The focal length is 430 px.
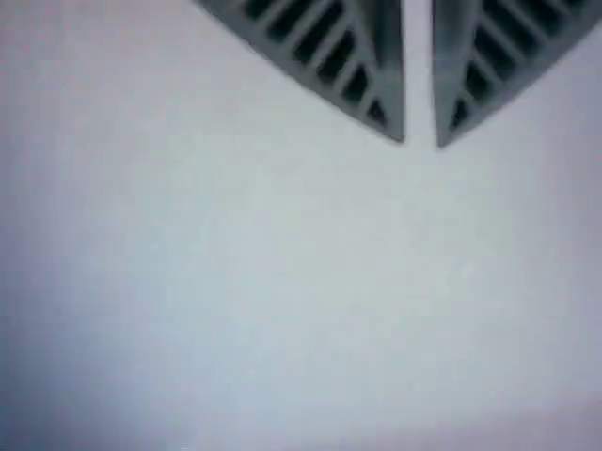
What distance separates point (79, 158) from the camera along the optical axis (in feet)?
1.113

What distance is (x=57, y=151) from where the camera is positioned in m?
0.338

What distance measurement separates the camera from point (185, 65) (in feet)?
1.145

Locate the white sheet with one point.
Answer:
[283,301]

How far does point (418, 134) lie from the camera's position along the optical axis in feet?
1.082
